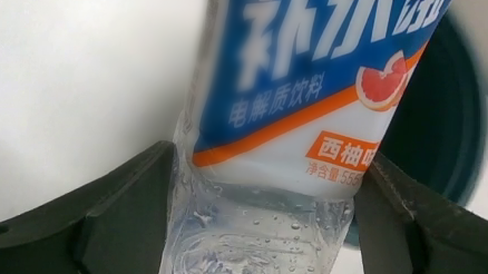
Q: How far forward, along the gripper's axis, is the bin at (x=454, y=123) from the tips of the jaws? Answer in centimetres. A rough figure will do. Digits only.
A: 15
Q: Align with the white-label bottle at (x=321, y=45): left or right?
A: right
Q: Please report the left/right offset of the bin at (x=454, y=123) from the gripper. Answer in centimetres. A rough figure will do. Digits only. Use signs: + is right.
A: 16
